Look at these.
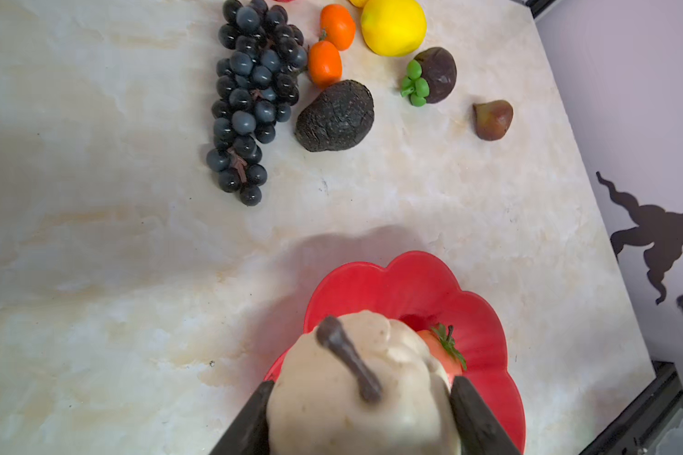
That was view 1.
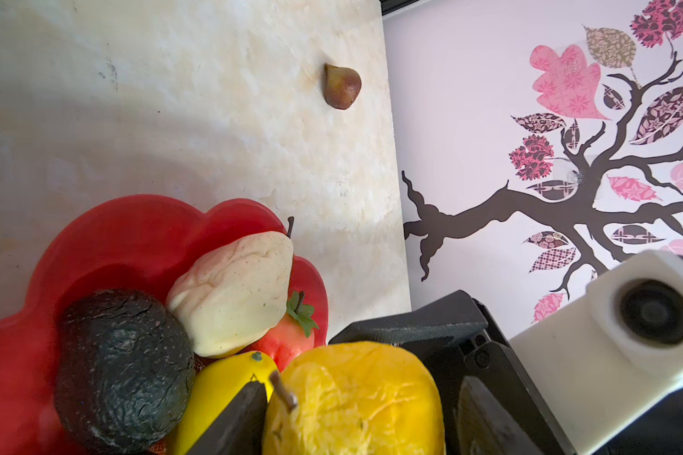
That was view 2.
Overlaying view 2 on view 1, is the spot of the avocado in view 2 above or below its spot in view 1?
below
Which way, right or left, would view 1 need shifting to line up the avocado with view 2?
left
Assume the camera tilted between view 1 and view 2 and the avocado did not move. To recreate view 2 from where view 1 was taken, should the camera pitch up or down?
up
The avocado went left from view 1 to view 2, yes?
yes
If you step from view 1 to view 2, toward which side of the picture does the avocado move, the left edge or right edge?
left edge
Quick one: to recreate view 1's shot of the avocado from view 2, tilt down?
yes
